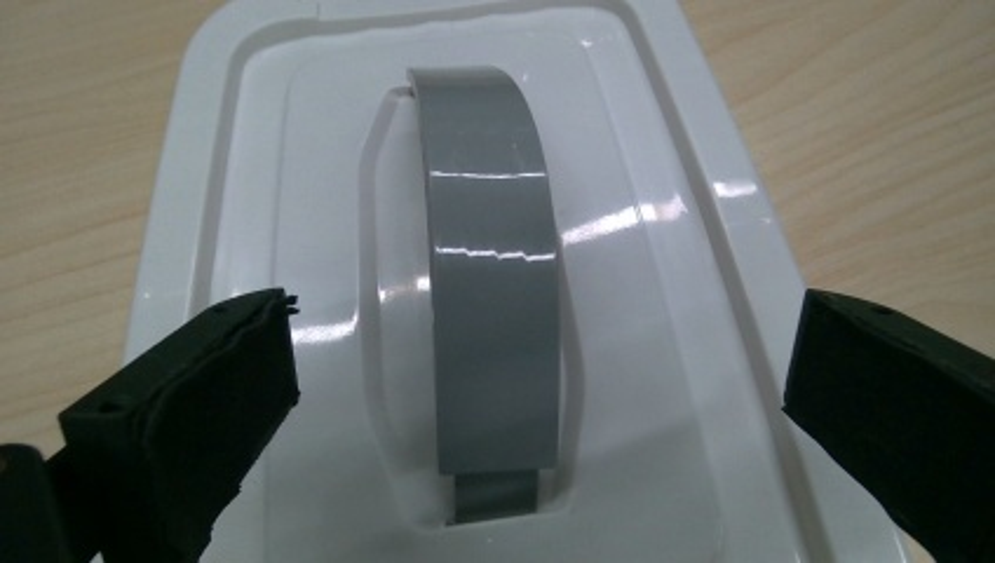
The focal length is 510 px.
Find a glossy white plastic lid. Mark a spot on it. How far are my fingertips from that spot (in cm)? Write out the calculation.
Where the fingertips would meet: pixel (541, 315), depth ~ 11.4 cm
Glossy white plastic lid: pixel (688, 482), depth ~ 12.0 cm
Ahead = object depth - fingertip depth = 12.0 - 11.4 = 0.6 cm
Right of the fingertips ~ 3.5 cm
Down from the fingertips ~ 4.0 cm
Straight-line distance = sqrt(ahead**2 + right**2 + down**2) = sqrt(0.6**2 + 3.5**2 + 4.0**2) = 5.3 cm
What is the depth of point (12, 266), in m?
0.149
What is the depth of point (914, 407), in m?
0.063
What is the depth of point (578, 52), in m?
0.173
